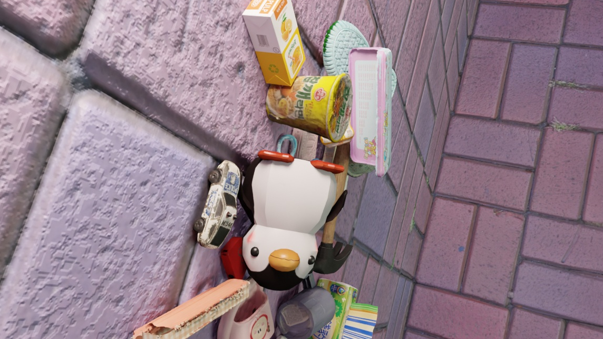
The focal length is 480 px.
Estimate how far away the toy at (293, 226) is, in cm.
68.6
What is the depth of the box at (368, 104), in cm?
84.3
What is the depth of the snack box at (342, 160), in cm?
98.8
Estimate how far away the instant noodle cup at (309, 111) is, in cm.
71.2
